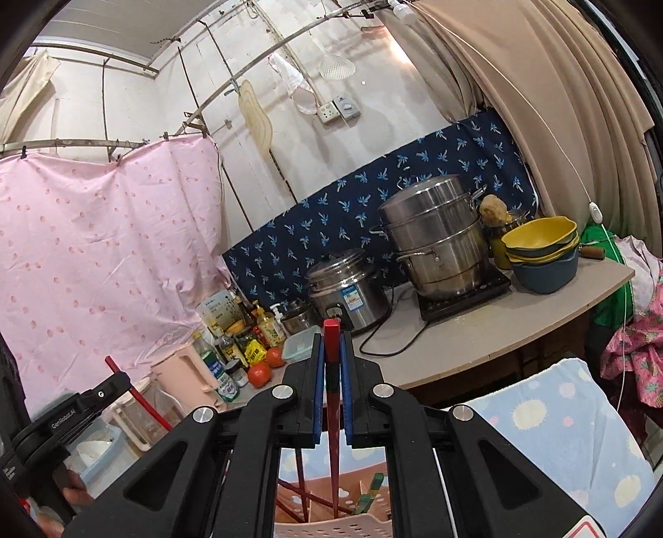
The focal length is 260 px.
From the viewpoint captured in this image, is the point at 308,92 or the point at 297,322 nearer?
the point at 308,92

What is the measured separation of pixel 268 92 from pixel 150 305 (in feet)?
3.744

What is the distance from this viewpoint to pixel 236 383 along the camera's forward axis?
2.746 ft

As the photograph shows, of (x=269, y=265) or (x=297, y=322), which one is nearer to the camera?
(x=297, y=322)

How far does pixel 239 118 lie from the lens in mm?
1105

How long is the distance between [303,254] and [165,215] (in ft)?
2.153

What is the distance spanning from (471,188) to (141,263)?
132.8 cm

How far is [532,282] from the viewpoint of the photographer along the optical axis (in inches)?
20.28

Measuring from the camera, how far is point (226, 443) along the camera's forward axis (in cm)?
6.0

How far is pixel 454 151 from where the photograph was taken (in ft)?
2.778

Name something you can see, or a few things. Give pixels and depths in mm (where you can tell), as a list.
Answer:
- green chopstick (372, 493): 150 mm
- blue spotted cloth (580, 421)

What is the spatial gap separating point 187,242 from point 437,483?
1194 millimetres

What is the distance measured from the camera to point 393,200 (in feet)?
2.193

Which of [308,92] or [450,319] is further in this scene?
[308,92]

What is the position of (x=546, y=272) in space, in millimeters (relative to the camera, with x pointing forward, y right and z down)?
(459, 513, -15)

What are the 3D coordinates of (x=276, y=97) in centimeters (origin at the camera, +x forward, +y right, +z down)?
(103.8, -28.7, -90.9)

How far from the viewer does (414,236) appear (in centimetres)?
64.9

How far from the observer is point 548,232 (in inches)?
21.82
